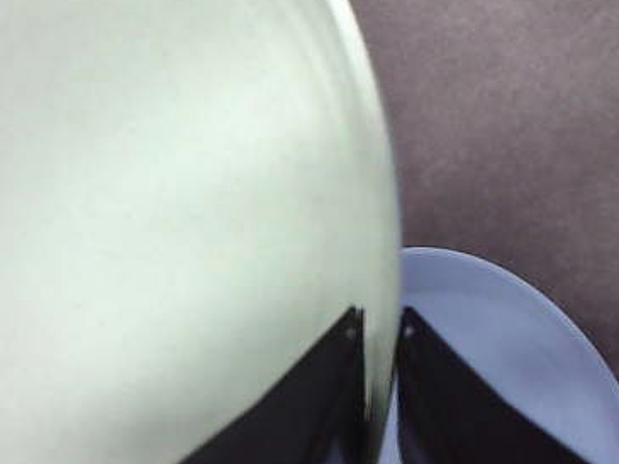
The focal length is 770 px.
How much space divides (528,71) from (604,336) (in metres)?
0.118

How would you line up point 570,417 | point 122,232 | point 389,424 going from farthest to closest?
1. point 570,417
2. point 122,232
3. point 389,424

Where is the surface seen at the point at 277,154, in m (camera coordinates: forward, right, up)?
(0.146, -0.006, 0.015)

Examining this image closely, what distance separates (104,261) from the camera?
0.562ft

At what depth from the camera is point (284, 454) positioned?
8.7 cm

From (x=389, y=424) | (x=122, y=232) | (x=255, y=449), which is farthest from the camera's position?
(x=122, y=232)

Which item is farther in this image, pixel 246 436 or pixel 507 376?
pixel 507 376

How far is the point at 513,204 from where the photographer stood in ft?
1.114

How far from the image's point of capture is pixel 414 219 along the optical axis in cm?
37.7

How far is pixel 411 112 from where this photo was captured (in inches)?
14.67

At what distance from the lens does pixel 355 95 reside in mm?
128

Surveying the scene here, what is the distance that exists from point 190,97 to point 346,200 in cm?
4.2

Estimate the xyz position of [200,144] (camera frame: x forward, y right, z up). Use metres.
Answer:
(0.155, -0.022, 0.018)

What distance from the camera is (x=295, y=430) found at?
92 mm

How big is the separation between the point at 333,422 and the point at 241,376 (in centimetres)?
6.4

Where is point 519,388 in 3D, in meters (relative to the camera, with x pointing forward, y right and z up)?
(0.336, 0.092, -0.069)

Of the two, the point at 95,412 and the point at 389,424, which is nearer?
the point at 389,424

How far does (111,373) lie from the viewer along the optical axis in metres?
0.172

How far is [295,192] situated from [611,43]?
0.709 ft

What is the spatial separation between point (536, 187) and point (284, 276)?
0.213m

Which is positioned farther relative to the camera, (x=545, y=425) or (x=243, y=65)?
(x=545, y=425)

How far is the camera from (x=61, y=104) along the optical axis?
0.172 meters

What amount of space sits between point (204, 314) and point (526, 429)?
8.3cm
